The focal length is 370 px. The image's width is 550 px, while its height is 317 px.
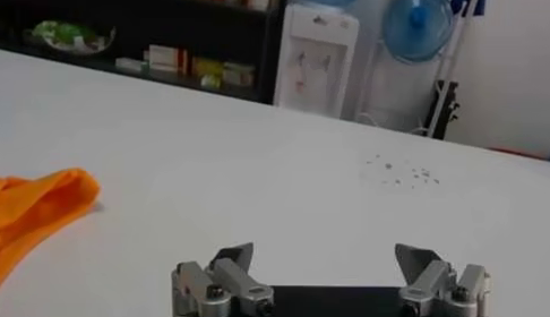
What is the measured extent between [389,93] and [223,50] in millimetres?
870

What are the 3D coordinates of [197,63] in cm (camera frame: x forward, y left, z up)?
(190.3, 38.4, 47.3)

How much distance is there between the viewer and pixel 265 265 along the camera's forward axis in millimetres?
324

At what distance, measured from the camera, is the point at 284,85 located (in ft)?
5.235

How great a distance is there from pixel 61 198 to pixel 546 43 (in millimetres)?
2040

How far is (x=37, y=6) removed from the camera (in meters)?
1.969

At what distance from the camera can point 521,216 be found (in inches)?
17.57

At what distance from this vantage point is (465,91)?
5.908 feet

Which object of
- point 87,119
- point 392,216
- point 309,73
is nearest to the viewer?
point 392,216

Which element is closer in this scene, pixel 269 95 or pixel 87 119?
pixel 87 119

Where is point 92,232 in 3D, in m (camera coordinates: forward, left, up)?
(0.337, 0.159, -0.065)

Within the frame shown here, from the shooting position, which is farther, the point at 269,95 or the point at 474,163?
the point at 269,95

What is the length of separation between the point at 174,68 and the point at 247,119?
1426mm

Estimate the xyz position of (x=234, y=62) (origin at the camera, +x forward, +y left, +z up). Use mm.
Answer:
(1887, 197, 478)

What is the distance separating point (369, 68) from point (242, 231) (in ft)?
5.248

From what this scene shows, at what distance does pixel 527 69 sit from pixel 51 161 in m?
2.003

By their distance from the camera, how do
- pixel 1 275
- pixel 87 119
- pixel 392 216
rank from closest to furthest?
pixel 1 275, pixel 392 216, pixel 87 119

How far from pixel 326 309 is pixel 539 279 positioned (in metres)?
0.324

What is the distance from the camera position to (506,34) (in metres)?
1.657

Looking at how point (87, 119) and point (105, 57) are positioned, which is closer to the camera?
point (87, 119)

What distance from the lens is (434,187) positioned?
0.485m

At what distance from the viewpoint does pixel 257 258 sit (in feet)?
1.083

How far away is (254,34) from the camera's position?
1.837 metres
